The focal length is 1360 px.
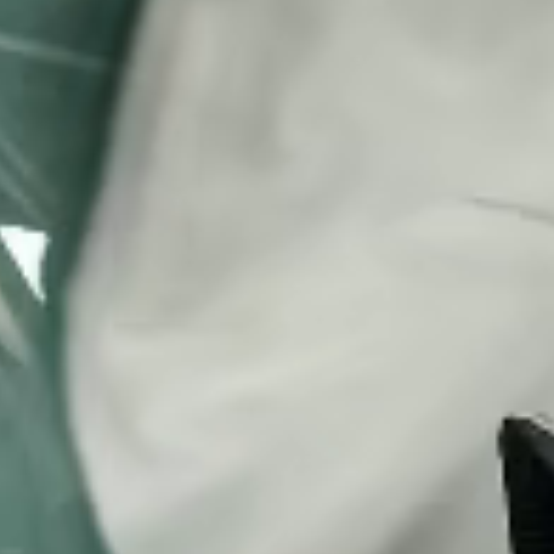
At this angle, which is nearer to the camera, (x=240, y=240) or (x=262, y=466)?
(x=240, y=240)

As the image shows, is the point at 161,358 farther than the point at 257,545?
No

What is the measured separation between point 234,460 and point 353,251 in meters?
0.050

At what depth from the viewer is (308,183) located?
211 mm

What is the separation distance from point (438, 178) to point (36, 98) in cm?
8.5

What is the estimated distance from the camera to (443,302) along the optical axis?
0.269 m

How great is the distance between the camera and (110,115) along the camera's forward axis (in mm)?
187

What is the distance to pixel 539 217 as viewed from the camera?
270mm

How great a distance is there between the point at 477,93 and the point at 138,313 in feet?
0.224

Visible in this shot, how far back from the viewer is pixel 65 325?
0.684ft

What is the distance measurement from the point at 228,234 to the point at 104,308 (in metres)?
0.022

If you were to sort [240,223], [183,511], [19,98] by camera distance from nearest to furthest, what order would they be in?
[19,98]
[240,223]
[183,511]

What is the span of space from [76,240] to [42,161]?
19mm

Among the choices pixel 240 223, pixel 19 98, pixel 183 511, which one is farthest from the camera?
pixel 183 511

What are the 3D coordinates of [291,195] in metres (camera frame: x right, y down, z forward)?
(0.002, -0.013, 0.211)

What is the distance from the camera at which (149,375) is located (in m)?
0.226

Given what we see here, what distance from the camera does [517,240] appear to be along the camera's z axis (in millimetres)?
269

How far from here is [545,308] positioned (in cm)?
29.7

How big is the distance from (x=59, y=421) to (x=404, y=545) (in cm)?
13.4

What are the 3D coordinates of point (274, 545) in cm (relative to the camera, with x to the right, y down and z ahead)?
(-0.1, 5.7, 28.7)

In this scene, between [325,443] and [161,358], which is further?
[325,443]

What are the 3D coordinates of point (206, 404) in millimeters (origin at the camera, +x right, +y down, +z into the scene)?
(-12, 22, 238)

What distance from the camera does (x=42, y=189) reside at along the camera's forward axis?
18.6 centimetres
